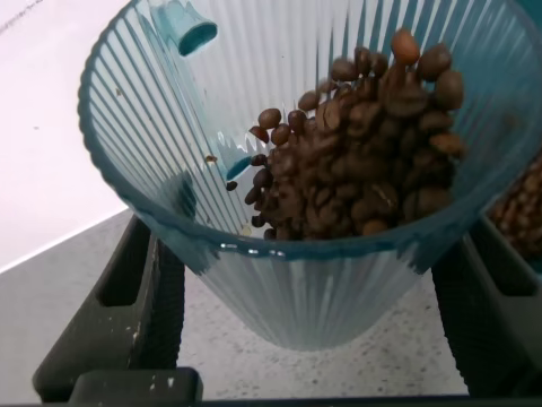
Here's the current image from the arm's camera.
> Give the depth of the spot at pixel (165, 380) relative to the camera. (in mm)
61
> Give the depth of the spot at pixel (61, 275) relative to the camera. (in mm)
488
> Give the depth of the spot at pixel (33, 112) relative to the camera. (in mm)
338
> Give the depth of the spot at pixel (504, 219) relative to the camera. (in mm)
236
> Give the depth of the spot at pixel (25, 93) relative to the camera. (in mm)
321
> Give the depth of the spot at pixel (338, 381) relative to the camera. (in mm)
264
